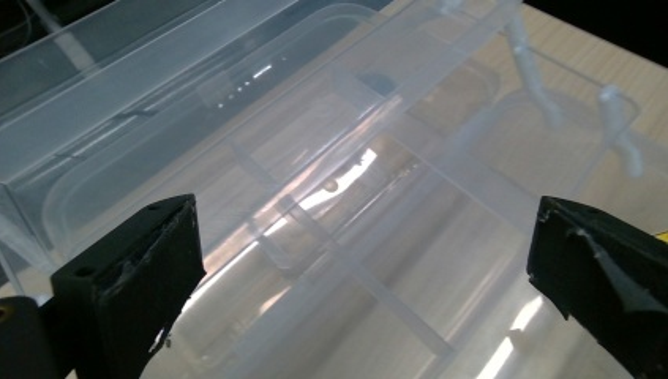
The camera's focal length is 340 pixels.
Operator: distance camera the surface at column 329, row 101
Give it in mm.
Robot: around 379 millimeters
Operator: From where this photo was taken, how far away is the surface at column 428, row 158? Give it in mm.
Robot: around 344 millimeters
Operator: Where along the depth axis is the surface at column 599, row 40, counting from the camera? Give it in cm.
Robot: around 42.2 centimeters
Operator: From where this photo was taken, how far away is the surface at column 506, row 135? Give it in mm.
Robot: around 357 millimeters
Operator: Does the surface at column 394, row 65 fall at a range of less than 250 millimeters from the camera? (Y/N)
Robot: N
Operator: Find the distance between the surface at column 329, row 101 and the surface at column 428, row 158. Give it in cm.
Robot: around 12.5 centimeters
